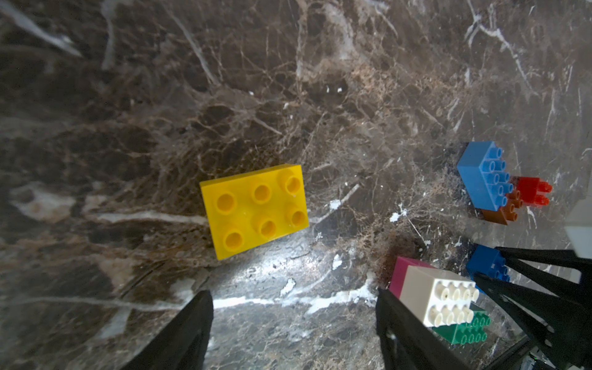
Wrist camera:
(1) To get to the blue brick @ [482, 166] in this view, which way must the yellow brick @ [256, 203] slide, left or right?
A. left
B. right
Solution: B. right
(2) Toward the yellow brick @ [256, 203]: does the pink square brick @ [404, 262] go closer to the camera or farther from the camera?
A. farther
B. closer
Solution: B. closer
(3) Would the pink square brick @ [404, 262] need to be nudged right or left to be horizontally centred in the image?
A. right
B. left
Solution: B. left
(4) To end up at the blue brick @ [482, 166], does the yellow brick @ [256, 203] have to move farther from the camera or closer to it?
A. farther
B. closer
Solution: A. farther
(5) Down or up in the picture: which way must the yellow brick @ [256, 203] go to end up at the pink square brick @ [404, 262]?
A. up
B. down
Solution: B. down
